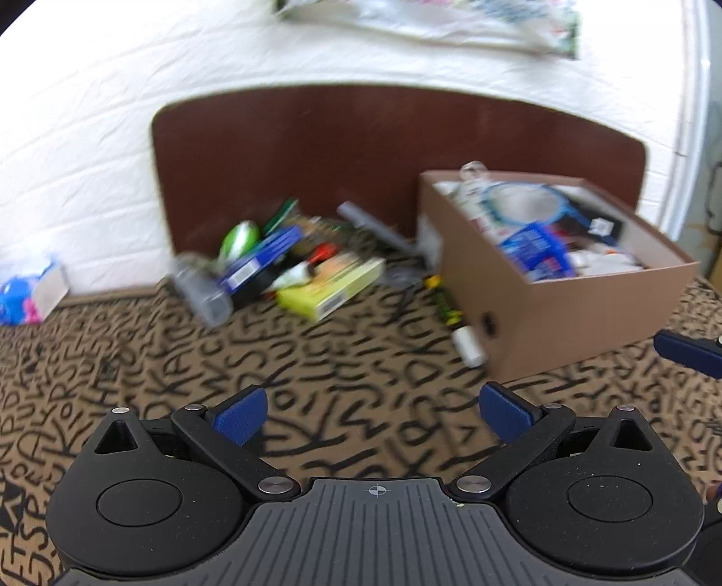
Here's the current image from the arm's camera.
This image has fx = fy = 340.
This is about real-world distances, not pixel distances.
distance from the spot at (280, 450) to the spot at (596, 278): 28.3 centimetres
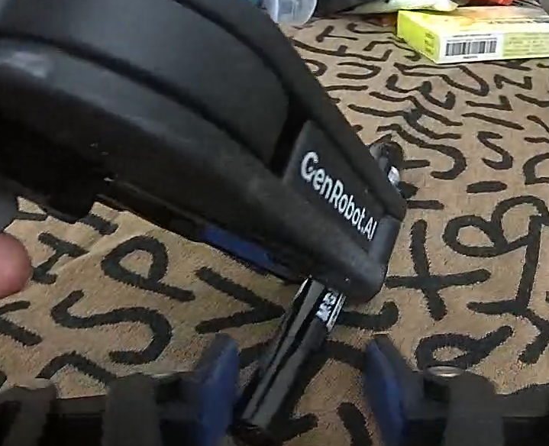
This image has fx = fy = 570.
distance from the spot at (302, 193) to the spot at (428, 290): 12.2 centimetres
